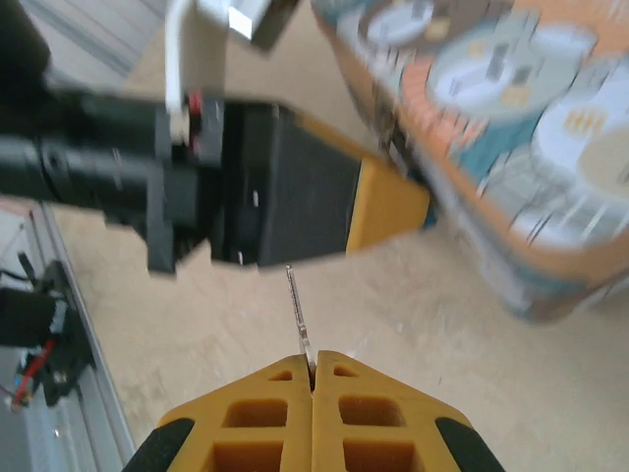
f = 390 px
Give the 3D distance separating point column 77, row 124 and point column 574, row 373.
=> 23.1 cm
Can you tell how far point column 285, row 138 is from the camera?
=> 13.6 cm
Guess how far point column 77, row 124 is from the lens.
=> 15.6 cm
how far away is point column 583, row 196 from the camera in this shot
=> 9.3 cm
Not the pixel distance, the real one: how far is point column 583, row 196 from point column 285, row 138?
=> 9.0 cm
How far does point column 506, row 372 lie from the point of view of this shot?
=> 17.7 cm
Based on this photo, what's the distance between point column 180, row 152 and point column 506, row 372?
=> 16.9 cm
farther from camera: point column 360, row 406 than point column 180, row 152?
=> no
